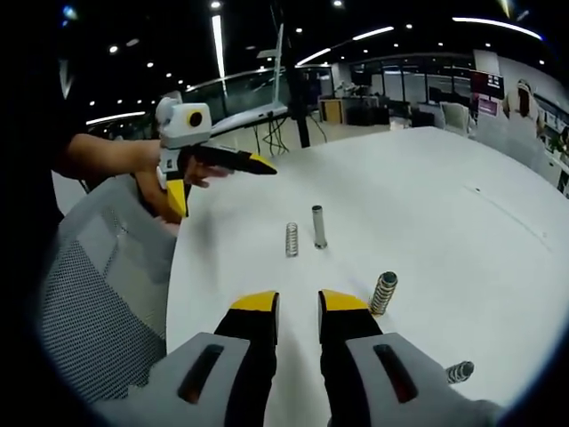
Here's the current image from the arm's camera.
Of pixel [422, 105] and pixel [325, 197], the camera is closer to pixel [325, 197].
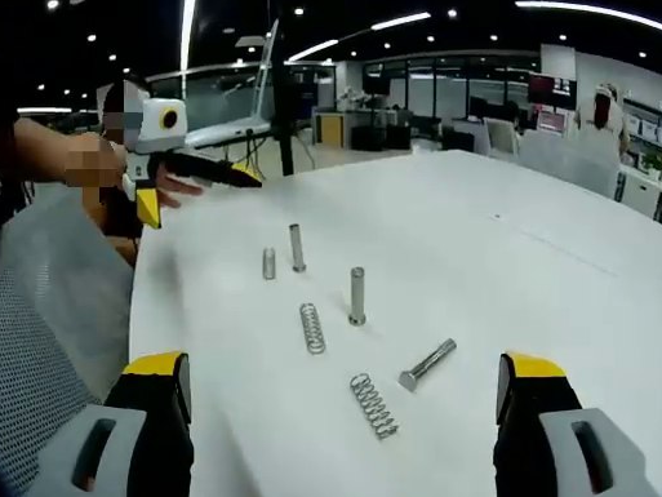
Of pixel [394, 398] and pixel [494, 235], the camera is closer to pixel [394, 398].
